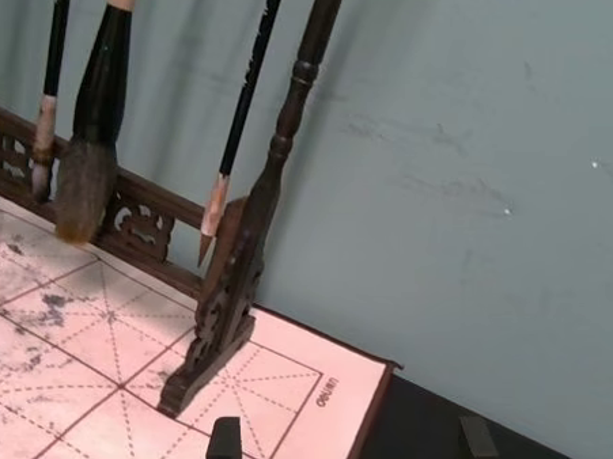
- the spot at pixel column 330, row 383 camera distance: 0.370 m
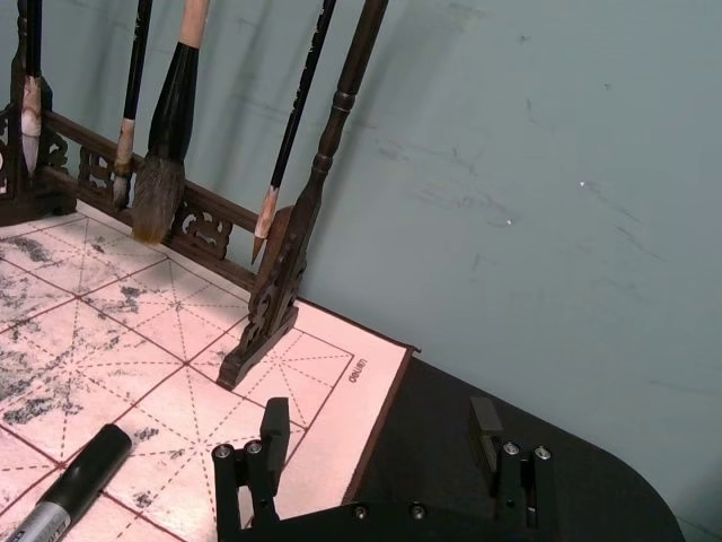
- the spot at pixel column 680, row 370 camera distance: 0.374 m
